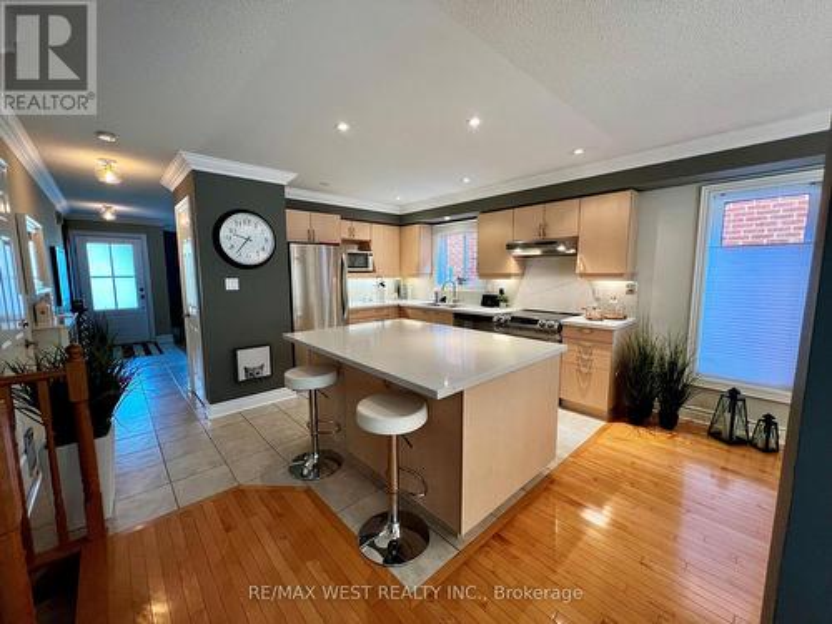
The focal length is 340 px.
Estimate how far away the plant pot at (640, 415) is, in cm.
321.7
